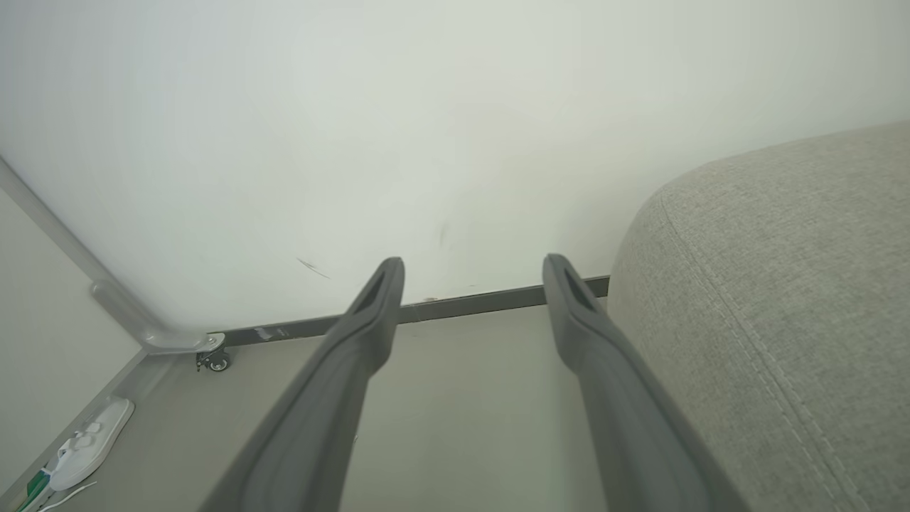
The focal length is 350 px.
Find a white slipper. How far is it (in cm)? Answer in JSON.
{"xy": [92, 441], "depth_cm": 63.0}
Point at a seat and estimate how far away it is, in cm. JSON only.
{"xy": [783, 320], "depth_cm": 15.1}
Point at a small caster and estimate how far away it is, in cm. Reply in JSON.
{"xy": [213, 360], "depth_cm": 74.0}
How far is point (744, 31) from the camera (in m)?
0.377
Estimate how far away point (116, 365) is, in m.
0.701
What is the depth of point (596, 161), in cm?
48.8
